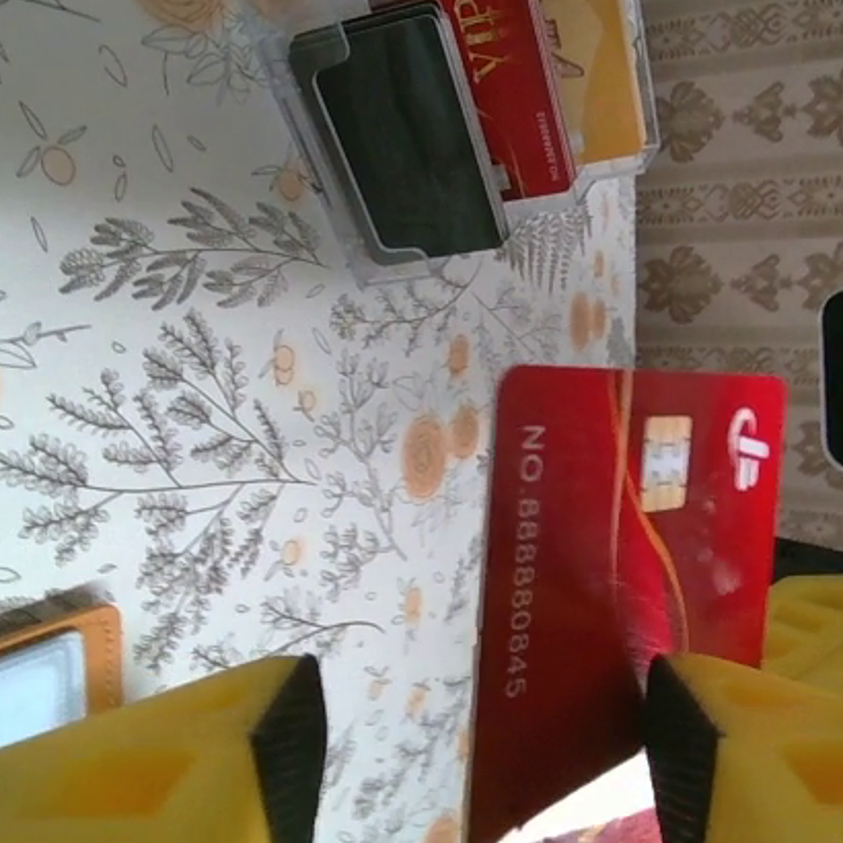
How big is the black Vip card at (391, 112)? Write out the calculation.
Actual size ~ 8.6 cm
Opposite edges: (362, 19), (436, 256)
Size in the image = sqrt((436 - 362)**2 + (256 - 19)**2) = 248 px
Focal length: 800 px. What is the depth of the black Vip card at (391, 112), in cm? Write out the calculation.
Distance = focal length * actual size / size in the image = 800 * 8.6 / 248 = 27.7 cm
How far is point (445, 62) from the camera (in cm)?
26.0
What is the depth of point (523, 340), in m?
0.465
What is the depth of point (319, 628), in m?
0.305
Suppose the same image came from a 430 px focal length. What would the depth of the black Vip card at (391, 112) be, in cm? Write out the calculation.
Distance = focal length * actual size / size in the image = 430 * 8.6 / 248 = 14.9 cm
